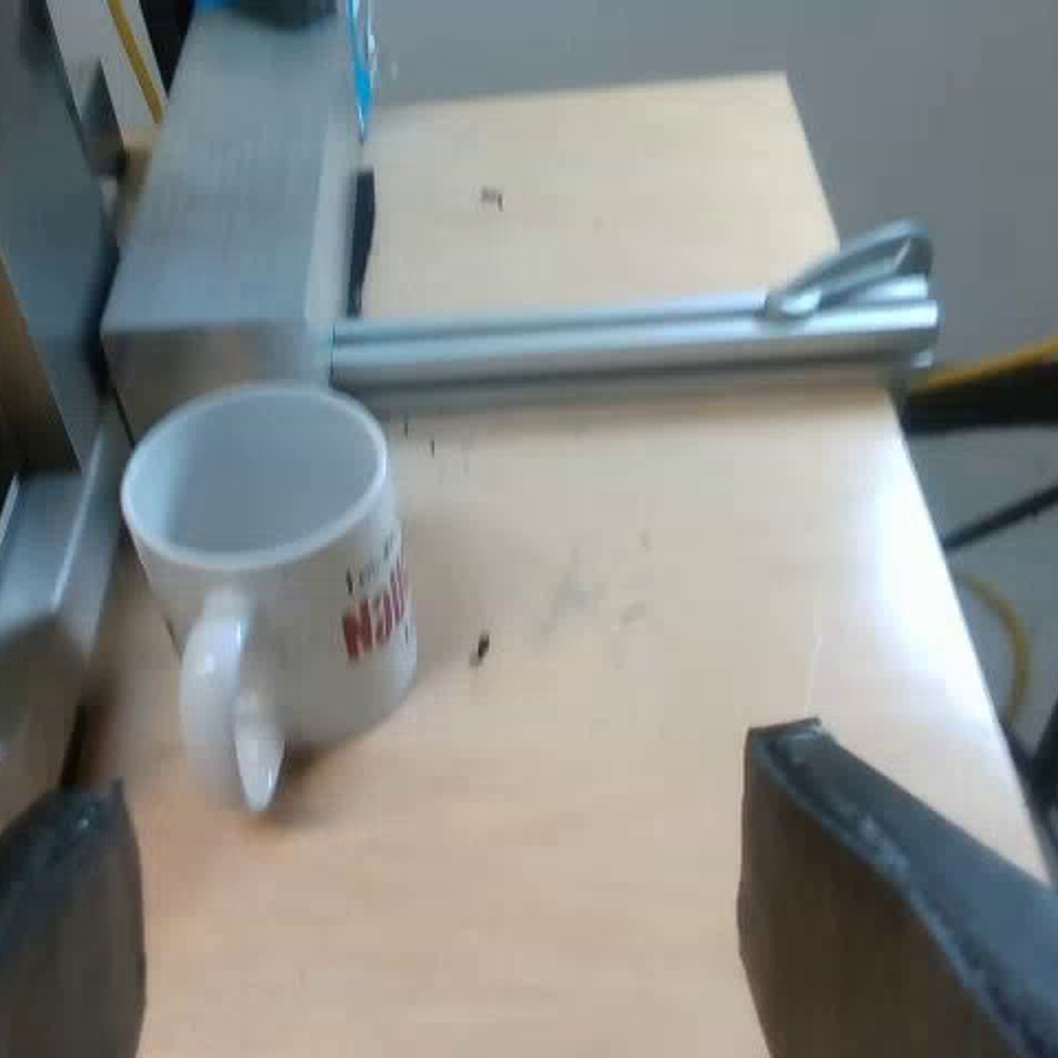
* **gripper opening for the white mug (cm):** 7.5
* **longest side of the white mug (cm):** 12.0
